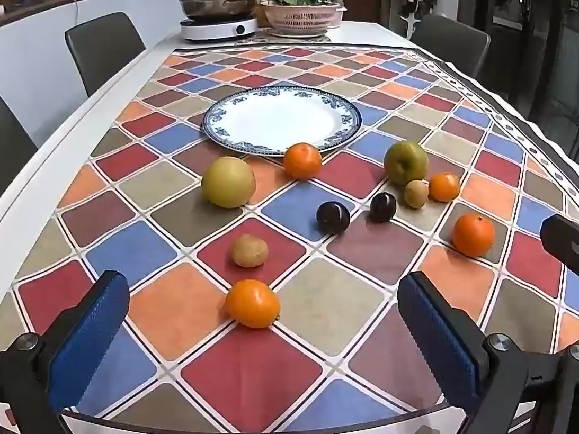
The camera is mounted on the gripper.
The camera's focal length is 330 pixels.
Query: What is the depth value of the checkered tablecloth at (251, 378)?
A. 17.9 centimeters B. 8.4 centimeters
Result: A
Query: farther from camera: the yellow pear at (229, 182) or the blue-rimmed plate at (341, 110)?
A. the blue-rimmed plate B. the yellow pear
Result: A
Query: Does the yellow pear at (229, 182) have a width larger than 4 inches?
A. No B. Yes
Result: A
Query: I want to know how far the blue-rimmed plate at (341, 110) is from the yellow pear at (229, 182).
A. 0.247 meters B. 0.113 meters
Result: A
